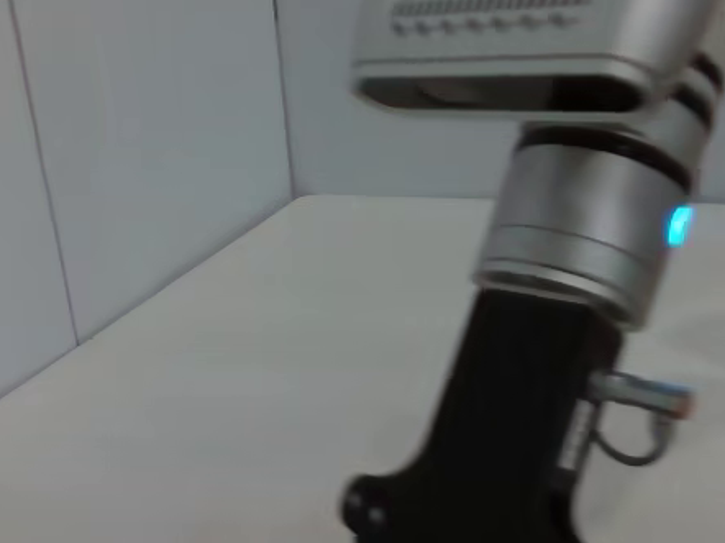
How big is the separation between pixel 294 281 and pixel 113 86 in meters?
0.211

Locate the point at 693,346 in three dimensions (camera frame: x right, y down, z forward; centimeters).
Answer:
(21.2, 4.9, 66.5)

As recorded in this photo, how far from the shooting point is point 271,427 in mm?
590

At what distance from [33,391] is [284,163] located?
439 mm

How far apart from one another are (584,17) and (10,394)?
0.513 m

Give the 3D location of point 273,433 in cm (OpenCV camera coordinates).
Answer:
(-5.2, 9.6, 58.3)

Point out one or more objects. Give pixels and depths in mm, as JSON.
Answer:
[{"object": "grey wall", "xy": [22, 153], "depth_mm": 656}]

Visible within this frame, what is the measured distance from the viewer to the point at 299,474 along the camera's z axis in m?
0.539

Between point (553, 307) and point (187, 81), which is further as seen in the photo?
point (187, 81)

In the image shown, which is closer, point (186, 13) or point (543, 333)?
point (543, 333)

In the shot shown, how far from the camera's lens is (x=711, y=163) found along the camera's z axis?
925 millimetres

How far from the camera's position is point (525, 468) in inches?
11.24

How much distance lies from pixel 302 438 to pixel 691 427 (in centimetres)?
21.6

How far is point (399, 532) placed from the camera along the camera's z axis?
0.302 m

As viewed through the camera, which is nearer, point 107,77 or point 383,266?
point 107,77

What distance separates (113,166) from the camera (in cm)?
75.1

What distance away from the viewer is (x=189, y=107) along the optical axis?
84.6cm

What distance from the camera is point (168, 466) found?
555mm
